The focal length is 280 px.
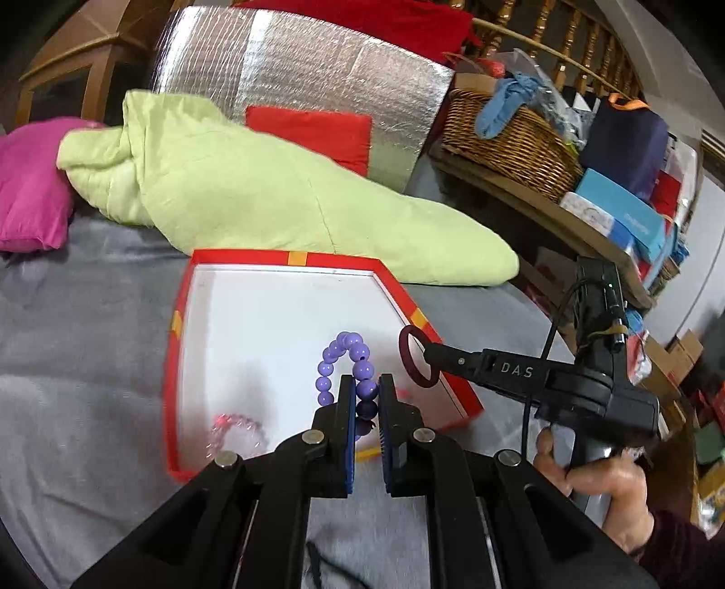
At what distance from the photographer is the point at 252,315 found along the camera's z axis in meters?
0.281

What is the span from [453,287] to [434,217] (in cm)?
13.6

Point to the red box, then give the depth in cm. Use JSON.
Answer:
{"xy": [171, 363], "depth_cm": 18.4}

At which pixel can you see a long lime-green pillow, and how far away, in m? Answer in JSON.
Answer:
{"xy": [271, 195], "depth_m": 0.323}

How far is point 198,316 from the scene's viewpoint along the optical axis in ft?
0.833

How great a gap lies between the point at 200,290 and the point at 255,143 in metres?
0.216

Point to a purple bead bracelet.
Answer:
(346, 358)

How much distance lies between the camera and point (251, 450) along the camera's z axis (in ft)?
0.575

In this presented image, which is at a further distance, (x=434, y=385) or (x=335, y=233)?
(x=335, y=233)

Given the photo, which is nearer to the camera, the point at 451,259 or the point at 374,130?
the point at 451,259

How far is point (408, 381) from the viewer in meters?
0.274

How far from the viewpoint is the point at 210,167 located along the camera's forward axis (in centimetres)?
27.5

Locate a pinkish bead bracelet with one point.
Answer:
(233,428)

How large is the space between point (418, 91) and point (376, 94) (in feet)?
0.493

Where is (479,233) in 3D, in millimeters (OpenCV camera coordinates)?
(231, -153, 500)

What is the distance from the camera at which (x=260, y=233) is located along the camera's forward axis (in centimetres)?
33.9

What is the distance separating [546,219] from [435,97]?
0.588 meters

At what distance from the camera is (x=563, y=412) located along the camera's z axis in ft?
0.368

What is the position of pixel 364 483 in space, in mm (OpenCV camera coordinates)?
(2, 131, 182)

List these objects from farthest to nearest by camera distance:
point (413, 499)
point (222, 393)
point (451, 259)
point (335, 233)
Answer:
point (451, 259) > point (335, 233) > point (222, 393) > point (413, 499)

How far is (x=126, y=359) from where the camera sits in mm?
183
